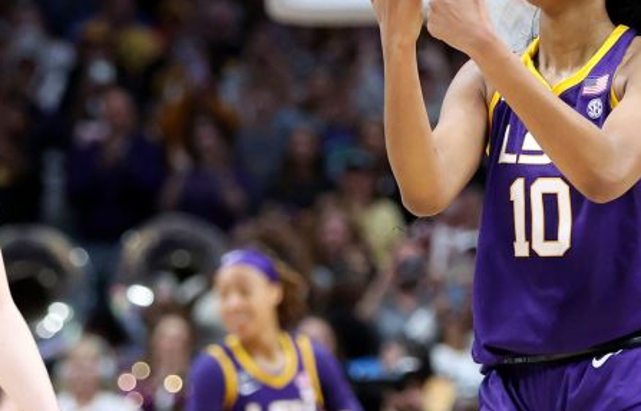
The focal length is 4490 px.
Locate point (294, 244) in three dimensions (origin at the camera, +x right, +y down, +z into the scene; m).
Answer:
(-0.14, 0.22, 25.18)

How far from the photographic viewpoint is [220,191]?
1185 inches

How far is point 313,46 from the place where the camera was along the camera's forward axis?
115 ft

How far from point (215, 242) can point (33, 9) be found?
24.4 feet

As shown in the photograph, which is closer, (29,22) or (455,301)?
(455,301)

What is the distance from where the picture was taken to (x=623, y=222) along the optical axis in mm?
9484

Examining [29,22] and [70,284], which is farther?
[29,22]

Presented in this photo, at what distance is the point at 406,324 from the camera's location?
2525 cm

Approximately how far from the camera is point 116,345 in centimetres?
2709

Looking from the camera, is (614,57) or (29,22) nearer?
(614,57)

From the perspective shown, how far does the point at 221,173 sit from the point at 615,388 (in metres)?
21.2

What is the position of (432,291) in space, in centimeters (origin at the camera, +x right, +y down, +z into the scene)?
(64, 49, 2559)

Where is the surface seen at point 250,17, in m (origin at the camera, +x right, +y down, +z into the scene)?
(-0.57, -1.52, 36.43)

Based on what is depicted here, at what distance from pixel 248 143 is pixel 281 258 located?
6771 millimetres

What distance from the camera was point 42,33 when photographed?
35.4 meters

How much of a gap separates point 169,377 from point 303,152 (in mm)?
6386

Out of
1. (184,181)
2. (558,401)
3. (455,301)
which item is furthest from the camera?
(184,181)

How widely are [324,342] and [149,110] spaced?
1158 centimetres

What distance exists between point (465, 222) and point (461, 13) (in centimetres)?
1854

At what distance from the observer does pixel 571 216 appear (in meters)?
9.47

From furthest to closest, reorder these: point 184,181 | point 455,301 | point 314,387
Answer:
1. point 184,181
2. point 455,301
3. point 314,387

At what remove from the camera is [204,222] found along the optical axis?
2980 cm

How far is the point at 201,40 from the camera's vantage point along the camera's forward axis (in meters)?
35.3
